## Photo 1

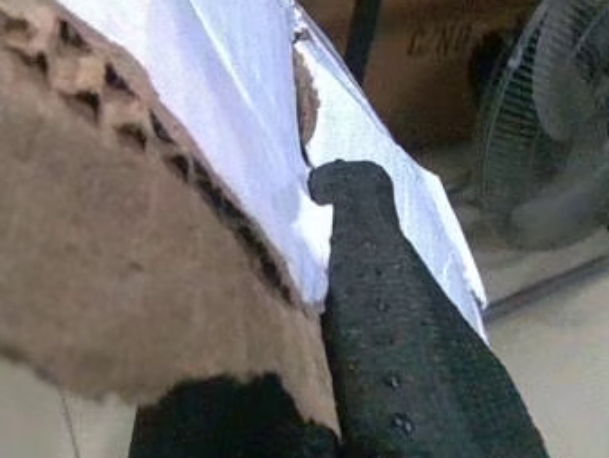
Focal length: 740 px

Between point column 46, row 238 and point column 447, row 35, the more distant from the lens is point column 447, row 35.
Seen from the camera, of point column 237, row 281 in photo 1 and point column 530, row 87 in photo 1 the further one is point column 530, row 87 in photo 1.
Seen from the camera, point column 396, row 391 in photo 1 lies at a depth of 7.5 cm.
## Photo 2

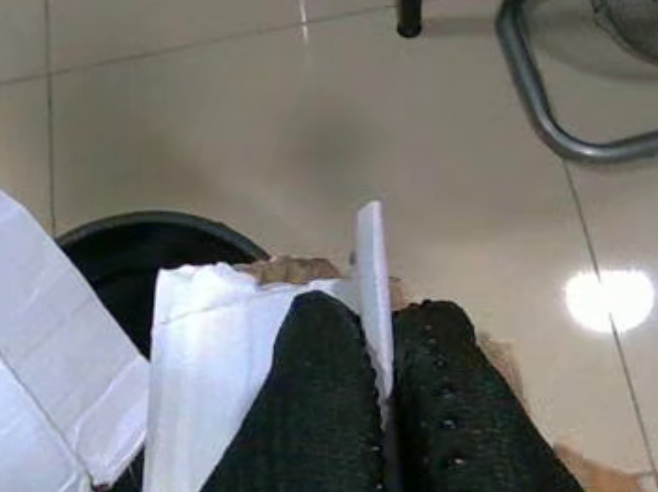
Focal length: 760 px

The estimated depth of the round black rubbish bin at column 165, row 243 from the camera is 55.9 cm.
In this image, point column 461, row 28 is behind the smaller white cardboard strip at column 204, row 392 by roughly 74.1 cm.
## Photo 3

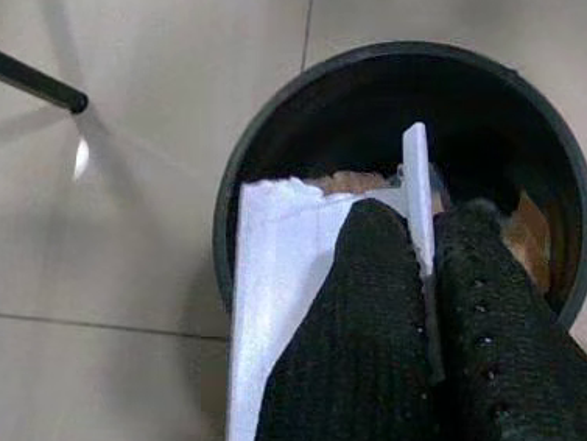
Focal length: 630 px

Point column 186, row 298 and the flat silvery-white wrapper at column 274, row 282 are 62.0 cm apart.
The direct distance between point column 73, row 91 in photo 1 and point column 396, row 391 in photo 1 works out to 4.3 cm.
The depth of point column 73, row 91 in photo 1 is 6.7 cm.
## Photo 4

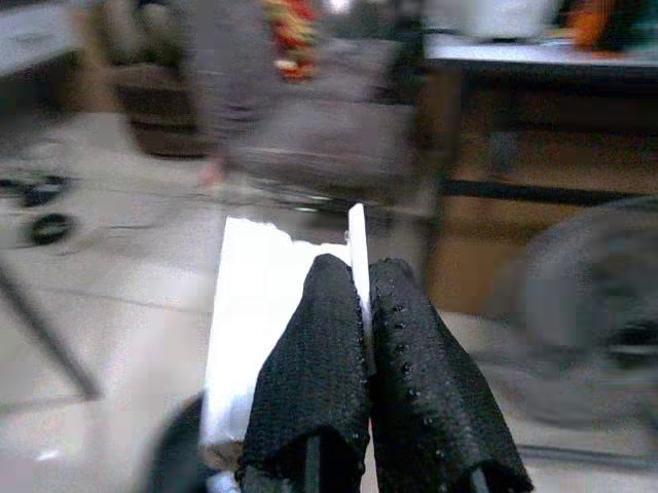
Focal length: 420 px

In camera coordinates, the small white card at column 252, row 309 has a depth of 11.2 cm.
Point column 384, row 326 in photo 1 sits 7.7 cm from the camera.
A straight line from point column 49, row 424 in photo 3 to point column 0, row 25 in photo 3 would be 50.0 cm long.
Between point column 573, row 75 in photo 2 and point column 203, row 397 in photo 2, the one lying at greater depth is point column 573, row 75 in photo 2.
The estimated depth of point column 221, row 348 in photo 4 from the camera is 10.7 cm.
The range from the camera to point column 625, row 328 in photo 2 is 72.3 cm.
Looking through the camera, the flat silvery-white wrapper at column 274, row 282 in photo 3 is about 10.2 cm away.
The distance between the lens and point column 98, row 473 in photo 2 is 26.7 cm.
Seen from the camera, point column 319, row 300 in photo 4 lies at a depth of 7.1 cm.
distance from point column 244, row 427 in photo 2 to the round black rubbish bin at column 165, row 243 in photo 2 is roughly 50.6 cm
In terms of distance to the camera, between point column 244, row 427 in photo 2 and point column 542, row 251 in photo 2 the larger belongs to point column 542, row 251 in photo 2.
